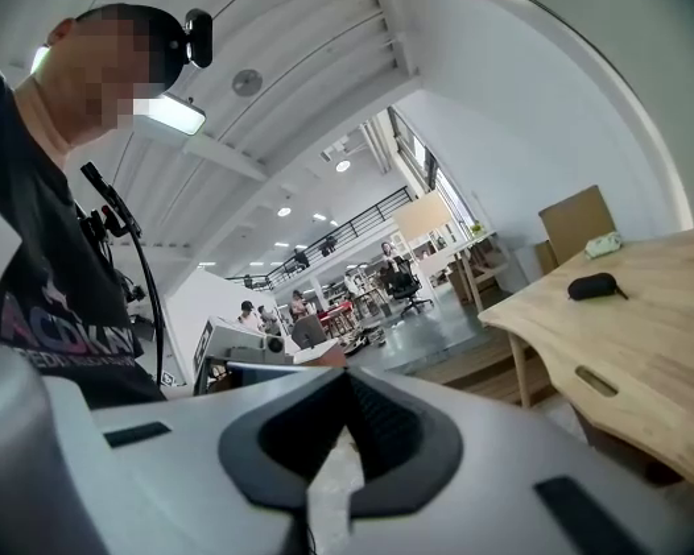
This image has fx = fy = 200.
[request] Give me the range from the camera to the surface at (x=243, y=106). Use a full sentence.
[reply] The z-distance from the camera to the surface at (x=243, y=106) is 1.221m.
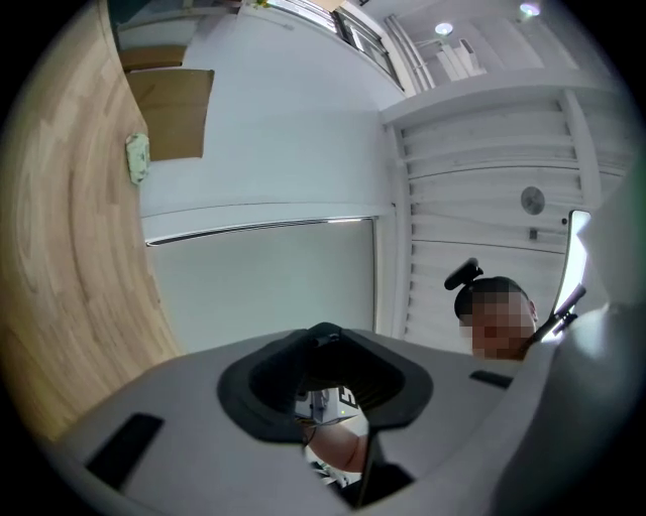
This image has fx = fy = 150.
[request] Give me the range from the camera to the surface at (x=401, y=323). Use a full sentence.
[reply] The z-distance from the camera to the surface at (x=401, y=323) is 1.721m.
